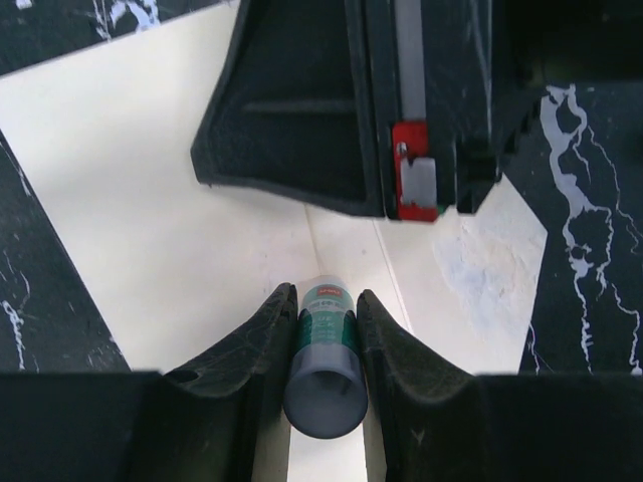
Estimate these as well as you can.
distance camera to point (634, 170) (millimeters): 182
point (614, 350)–point (505, 61) distance (millimeters): 189
point (505, 61) range from camera (millimeters): 72
camera depth of point (299, 214) (millimeters): 166
distance camera to point (206, 96) (millimeters): 153
real distance point (401, 87) to point (634, 170) (millimeters): 159
